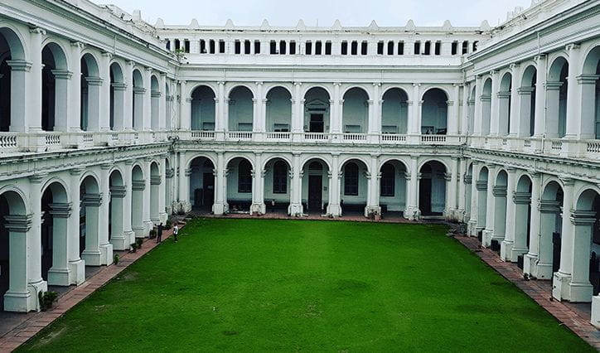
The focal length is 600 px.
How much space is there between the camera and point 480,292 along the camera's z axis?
77.8 feet

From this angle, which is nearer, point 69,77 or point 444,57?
point 69,77

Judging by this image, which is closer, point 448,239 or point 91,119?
point 91,119

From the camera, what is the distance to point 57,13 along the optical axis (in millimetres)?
21453

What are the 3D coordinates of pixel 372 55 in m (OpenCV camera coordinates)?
(5.22, -8.74, 43.03)

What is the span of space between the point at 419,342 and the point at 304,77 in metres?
27.4

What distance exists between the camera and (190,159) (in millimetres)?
42750

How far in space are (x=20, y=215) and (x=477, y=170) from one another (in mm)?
25478

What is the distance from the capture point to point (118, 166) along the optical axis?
2853 centimetres

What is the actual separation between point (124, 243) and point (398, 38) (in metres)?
26.5

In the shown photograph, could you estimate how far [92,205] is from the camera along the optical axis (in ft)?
85.9

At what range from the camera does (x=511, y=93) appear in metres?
30.0

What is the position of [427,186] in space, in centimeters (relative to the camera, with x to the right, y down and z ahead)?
(967, 72, 4547)

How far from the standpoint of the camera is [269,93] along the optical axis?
4556 cm

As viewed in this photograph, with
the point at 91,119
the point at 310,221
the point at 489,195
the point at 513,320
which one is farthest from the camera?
the point at 310,221

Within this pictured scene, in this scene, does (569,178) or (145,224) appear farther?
(145,224)

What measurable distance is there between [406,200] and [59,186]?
2644 cm

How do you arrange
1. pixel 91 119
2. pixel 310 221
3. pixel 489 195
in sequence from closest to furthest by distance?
1. pixel 91 119
2. pixel 489 195
3. pixel 310 221

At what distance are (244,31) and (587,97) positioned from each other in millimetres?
29140

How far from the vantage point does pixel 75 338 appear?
17.8 m

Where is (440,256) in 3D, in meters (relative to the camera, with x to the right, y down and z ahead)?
(7.11, 4.05, 30.27)

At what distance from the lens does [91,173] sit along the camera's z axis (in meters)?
25.3

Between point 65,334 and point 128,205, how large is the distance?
12.9 meters
